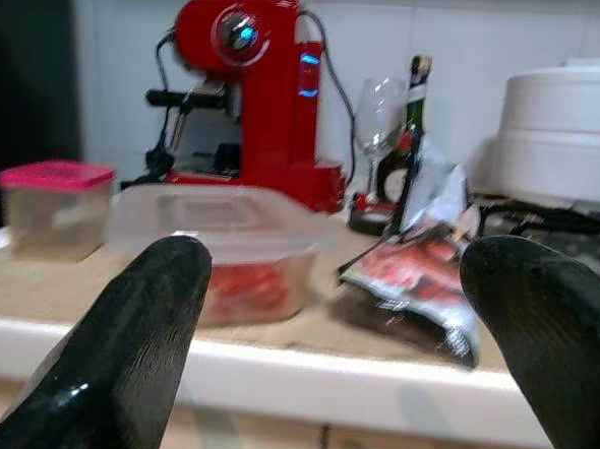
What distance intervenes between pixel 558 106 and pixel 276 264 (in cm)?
45.8

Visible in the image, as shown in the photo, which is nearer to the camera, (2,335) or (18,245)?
(2,335)

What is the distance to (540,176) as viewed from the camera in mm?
524

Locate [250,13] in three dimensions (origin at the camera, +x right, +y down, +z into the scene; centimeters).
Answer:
(-6.3, -26.9, 51.9)

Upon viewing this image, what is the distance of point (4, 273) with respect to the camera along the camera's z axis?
11.42 inches

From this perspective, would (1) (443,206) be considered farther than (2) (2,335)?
Yes

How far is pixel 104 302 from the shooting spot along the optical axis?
66 mm

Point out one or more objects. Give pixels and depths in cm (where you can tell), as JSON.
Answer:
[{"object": "wine glass", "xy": [380, 126]}, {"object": "crumpled red snack packet", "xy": [421, 276], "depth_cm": 25.1}, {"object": "white pot", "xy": [568, 134], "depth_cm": 49.6}, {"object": "red coffee machine", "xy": [248, 99], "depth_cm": 54.8}, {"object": "small pink-lidded tub", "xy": [56, 206], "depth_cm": 31.4}, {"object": "dark bottle", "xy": [411, 134]}]

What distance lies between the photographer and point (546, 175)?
51.9 centimetres

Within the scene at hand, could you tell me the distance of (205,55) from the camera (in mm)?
543

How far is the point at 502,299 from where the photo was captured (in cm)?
8.5

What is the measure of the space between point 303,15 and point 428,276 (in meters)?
0.451

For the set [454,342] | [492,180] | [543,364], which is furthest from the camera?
[492,180]

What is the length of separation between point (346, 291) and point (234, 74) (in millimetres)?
382

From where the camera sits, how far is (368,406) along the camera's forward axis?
22.8 cm

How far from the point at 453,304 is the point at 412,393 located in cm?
5.5

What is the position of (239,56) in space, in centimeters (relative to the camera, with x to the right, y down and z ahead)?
(-7.9, -22.0, 53.3)

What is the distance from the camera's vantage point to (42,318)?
23.9 cm
